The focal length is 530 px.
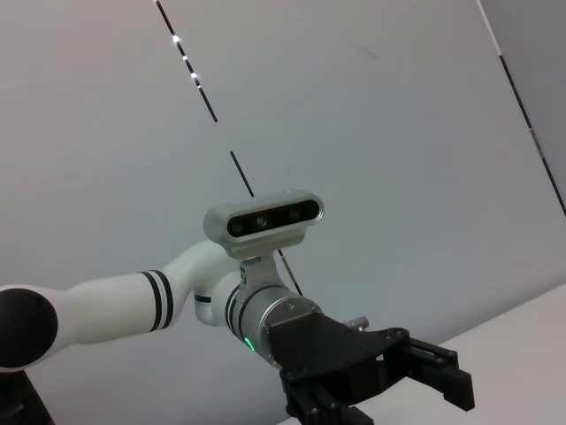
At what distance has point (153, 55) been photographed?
71.0cm

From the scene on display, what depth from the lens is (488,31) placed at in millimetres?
765

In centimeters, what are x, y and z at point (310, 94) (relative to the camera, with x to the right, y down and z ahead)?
(3.0, -16.6, 74.5)

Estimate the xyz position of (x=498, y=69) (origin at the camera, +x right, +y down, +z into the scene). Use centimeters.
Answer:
(29.9, -20.6, 77.3)

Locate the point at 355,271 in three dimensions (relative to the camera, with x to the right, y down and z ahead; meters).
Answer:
(0.098, 0.084, 0.782)

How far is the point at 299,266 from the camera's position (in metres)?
0.77

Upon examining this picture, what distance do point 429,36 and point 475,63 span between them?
0.253ft

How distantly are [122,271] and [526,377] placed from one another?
0.53 meters

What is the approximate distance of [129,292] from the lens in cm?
46.5

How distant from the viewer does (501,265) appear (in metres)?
0.80

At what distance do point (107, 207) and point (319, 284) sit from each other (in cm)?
31.5

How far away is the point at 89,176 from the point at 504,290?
0.62 m

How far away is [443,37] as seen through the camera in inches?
29.94

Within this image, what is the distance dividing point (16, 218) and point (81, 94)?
7.25 inches

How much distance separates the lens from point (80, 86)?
702mm

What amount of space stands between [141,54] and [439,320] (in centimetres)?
56.5

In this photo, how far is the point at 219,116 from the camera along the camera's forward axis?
2.399ft

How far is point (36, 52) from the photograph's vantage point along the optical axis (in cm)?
69.0
